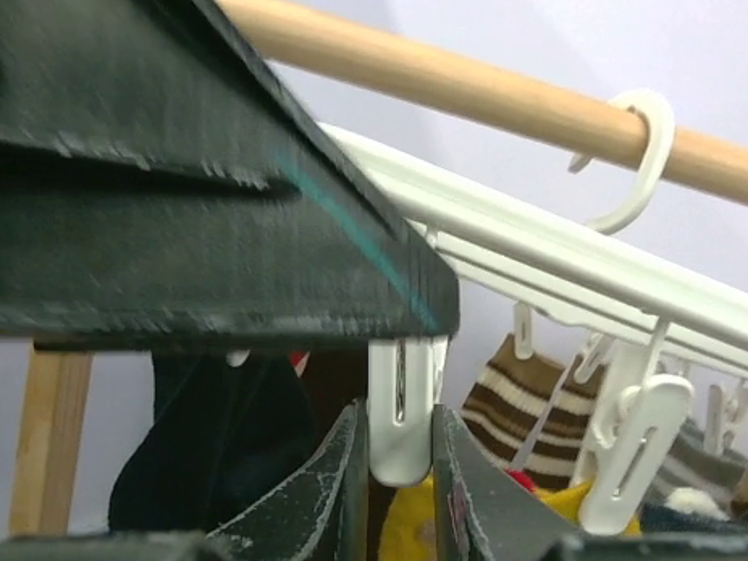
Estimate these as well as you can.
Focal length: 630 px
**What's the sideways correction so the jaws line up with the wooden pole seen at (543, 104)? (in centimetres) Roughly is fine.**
7cm to the right.

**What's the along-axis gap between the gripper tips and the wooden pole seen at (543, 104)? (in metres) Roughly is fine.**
~0.21m.

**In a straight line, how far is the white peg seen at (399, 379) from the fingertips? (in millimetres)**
~13mm.

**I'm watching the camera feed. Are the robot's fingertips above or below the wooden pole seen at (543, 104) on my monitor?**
Below.

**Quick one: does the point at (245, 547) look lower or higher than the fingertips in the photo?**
Lower.

